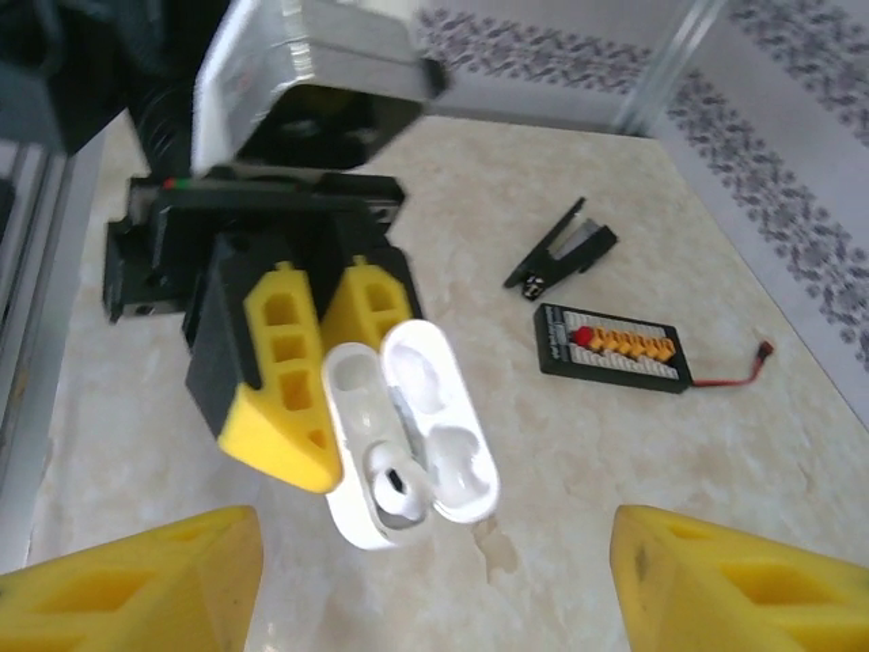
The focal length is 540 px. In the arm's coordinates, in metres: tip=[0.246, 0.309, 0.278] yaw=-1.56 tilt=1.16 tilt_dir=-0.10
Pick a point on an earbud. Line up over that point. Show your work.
Earbud: pixel (395, 491)
Going straight down, the gripper lands: below the picture
Gap right in the picture: about -0.001 m
Gap up in the picture: about 0.025 m
Picture right, in the arm's axes = (cos(yaw), sin(yaw)) = (cos(-1.56), sin(-1.56)) = (0.011, -1.000)
Picture up, in the arm's axes = (-sin(yaw), cos(yaw)) = (1.000, 0.011)
Move = gap right * picture right + gap up * picture up = -0.001 * (0.011, -1.000) + 0.025 * (1.000, 0.011) = (0.025, 0.001) m
New position = tip + move = (0.246, 0.309) + (0.025, 0.001) = (0.271, 0.310) m
Distance to move = sqrt(0.025^2 + 0.001^2) = 0.025 m
Already lined up (within 0.02 m)? 0.025 >= 0.02, so no
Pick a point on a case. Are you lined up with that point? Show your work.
Case: pixel (356, 409)
Going straight down, the gripper lands: below the picture
Gap right in the picture: about -0.013 m
Gap up in the picture: about 0.048 m
Picture right, in the arm's axes = (cos(yaw), sin(yaw)) = (cos(-1.56), sin(-1.56)) = (0.011, -1.000)
Picture up, in the arm's axes = (-sin(yaw), cos(yaw)) = (1.000, 0.011)
Move = gap right * picture right + gap up * picture up = -0.013 * (0.011, -1.000) + 0.048 * (1.000, 0.011) = (0.048, 0.014) m
New position = tip + move = (0.246, 0.309) + (0.048, 0.014) = (0.294, 0.323) m
Distance to move = sqrt(0.048^2 + 0.014^2) = 0.050 m
Lined up (within 0.02 m)? 0.050 >= 0.02, so no
